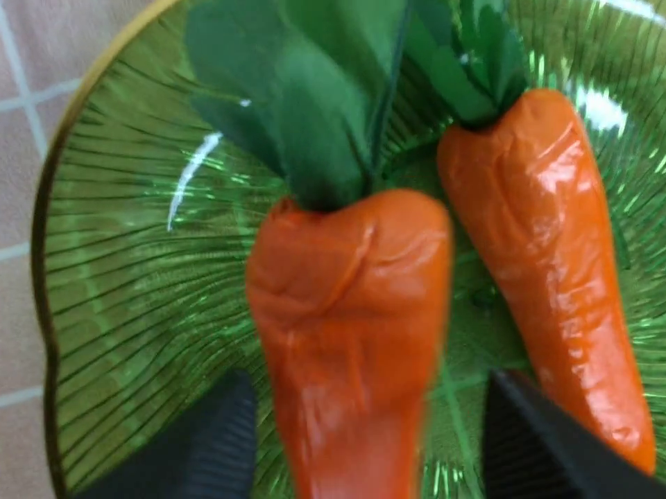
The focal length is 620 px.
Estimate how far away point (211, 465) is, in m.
0.086
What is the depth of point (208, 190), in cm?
18.5
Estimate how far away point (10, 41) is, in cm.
18.7
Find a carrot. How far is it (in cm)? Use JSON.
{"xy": [518, 167], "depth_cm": 18.0}
